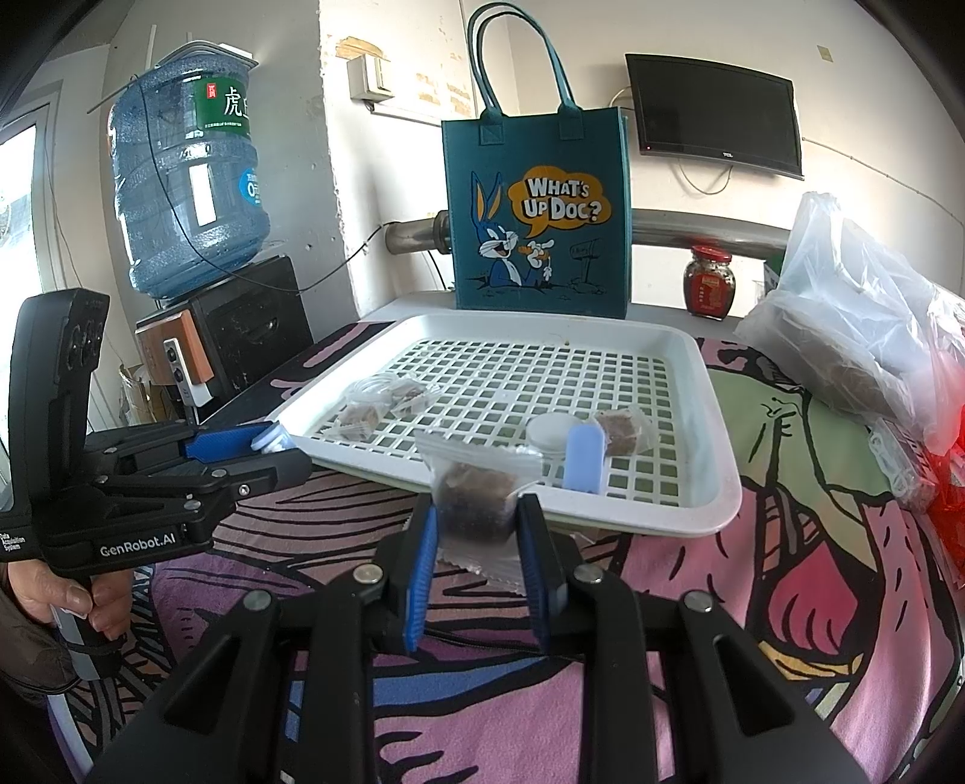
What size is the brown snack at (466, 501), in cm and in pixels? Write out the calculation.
Real span ≈ 2.6 cm
Endpoints: (433, 496), (513, 510)
Span in the image = sqrt((513 - 433)^2 + (510 - 496)^2) = 81 px
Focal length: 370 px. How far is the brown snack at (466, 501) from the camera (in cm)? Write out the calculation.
Distance from the camera = focal length * real span / span in the image = 370 * 2.6 / 81 = 11.9 cm
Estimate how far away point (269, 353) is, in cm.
51.1
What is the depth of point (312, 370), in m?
0.412
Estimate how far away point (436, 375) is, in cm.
34.0
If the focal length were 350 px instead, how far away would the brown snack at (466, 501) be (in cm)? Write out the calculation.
Distance from the camera = focal length * real span / span in the image = 350 * 2.6 / 81 = 11.2 cm
